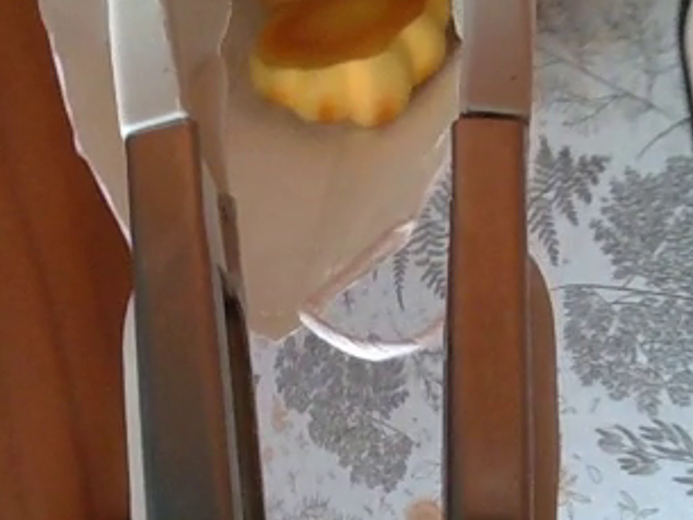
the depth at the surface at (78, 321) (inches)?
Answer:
30.1 in.
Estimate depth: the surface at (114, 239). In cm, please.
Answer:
78.1 cm.
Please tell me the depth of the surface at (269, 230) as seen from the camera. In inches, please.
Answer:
14.2 in.
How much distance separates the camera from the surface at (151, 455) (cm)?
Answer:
7.8 cm.
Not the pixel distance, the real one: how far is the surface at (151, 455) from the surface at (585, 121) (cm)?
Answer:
36.0 cm.
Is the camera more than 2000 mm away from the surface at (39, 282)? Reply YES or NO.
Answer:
NO.
